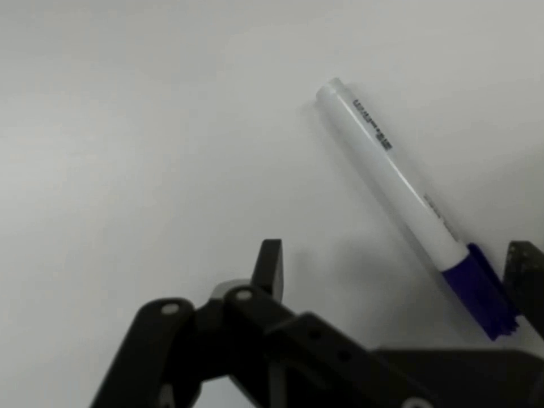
Along its longest axis, how long is the slim white blue-capped plastic-looking marker? Answer in a sentence.
=> I make the slim white blue-capped plastic-looking marker about 5.3 inches.
Hey, how wide's the slim white blue-capped plastic-looking marker? Tell me briefly.
=> The slim white blue-capped plastic-looking marker: about 0.7 inches.
